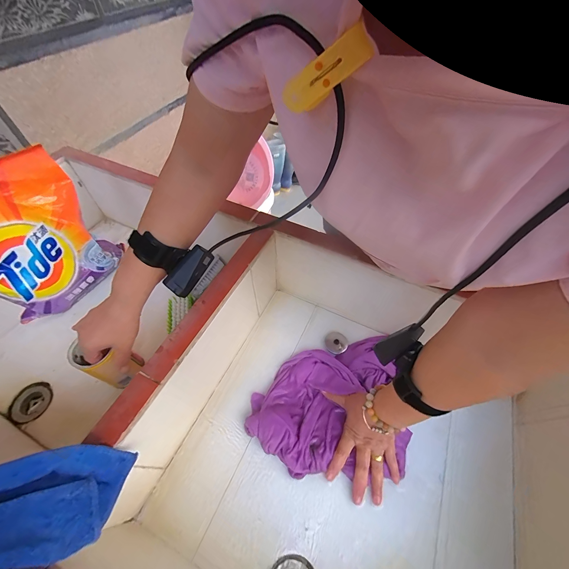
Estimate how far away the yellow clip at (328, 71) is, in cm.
16.1
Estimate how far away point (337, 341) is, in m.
0.526
